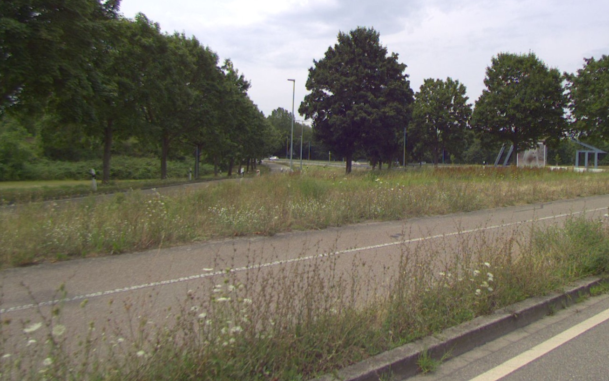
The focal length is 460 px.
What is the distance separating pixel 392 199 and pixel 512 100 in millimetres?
44357

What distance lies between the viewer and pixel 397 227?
8120 mm

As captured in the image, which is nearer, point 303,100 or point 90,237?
point 90,237

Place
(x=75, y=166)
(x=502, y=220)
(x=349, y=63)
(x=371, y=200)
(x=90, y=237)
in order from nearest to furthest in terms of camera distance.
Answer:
(x=90, y=237)
(x=502, y=220)
(x=371, y=200)
(x=349, y=63)
(x=75, y=166)

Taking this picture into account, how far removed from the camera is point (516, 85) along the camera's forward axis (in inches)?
1954

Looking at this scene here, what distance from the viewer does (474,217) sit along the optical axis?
9.25 meters

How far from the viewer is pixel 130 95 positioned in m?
27.6

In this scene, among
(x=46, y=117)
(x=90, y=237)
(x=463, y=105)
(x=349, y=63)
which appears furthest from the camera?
(x=463, y=105)

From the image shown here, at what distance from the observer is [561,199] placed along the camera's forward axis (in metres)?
12.5

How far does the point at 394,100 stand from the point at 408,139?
572 inches

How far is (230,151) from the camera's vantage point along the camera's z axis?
222 feet

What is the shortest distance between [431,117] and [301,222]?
1980 inches

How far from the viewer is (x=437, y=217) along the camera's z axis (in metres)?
9.20

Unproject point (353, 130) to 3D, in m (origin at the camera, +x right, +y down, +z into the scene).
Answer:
(5.28, -6.10, 48.38)

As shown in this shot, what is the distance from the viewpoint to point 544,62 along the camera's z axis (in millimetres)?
49320

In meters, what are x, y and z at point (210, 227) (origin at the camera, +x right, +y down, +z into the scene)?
(-1.44, 0.55, 7.48)

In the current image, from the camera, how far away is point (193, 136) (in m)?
48.4

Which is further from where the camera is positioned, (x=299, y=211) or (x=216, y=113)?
(x=216, y=113)

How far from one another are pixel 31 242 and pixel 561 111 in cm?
5279

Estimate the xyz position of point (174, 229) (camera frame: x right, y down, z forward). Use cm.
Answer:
(-180, 52, 681)

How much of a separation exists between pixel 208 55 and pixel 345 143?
1531cm

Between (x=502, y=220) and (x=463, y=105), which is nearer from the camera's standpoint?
(x=502, y=220)

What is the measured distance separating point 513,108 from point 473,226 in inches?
1783
